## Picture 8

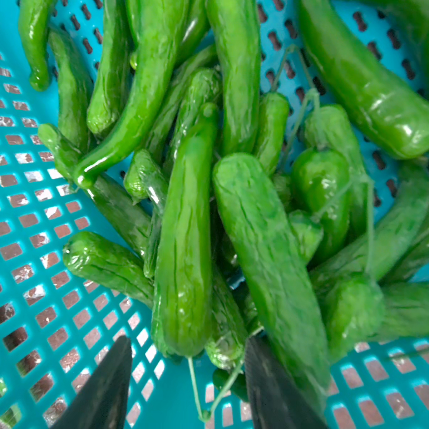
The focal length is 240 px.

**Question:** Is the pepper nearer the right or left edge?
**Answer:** Right

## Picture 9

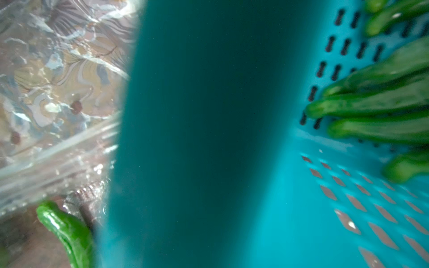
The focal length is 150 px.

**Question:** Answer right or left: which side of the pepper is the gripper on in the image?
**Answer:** Right

